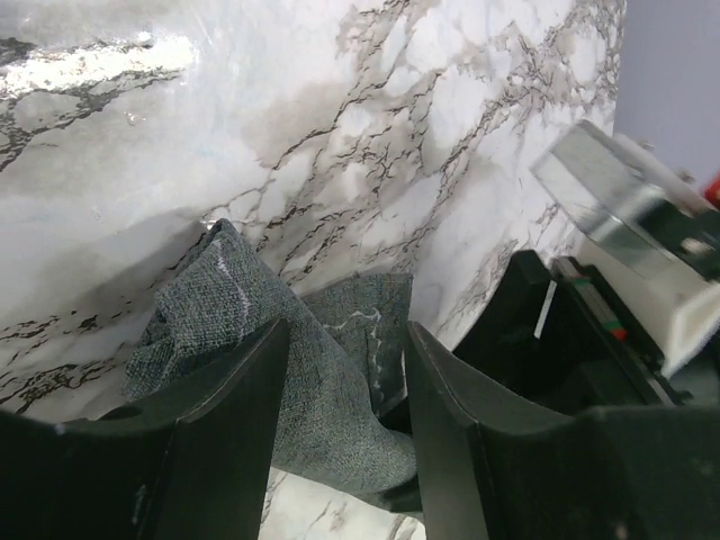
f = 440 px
The real-world distance between the surface at (321,295) and the surface at (347,341) is approximately 0.031 meters.
From the viewpoint of this photo, the surface at (125,140) is 0.124 meters away.
The range from the camera to the surface at (347,341) is 0.216 meters.
Looking at the surface at (135,424) and the surface at (624,196), the camera sits closer to the surface at (135,424).
Comparing the surface at (321,295) and the surface at (62,350), the smaller distance from the camera belongs to the surface at (62,350).
Straight-line distance, the surface at (125,140) to the surface at (62,350): 0.062 meters.
